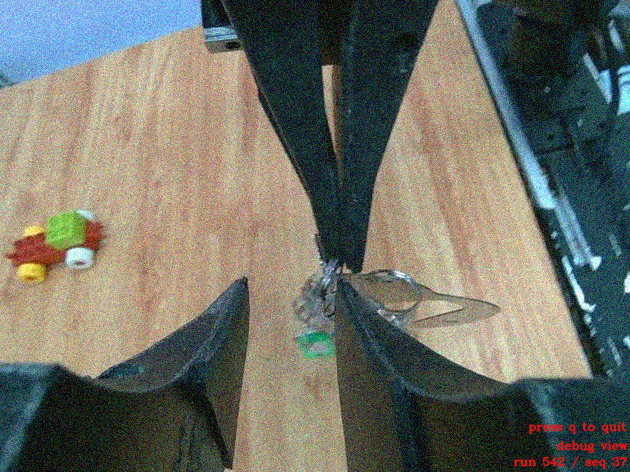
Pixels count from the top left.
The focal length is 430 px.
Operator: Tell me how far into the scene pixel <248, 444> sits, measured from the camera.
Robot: 341 mm
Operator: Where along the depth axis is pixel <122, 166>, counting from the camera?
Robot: 515 mm
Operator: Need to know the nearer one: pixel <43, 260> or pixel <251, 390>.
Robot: pixel <251, 390>
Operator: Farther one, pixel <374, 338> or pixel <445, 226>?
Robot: pixel <445, 226>
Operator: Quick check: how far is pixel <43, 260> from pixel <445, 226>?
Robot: 424 mm
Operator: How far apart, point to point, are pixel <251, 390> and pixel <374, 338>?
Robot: 294 mm
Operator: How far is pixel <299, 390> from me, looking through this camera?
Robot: 350 mm
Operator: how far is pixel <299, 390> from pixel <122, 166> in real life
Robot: 352 mm
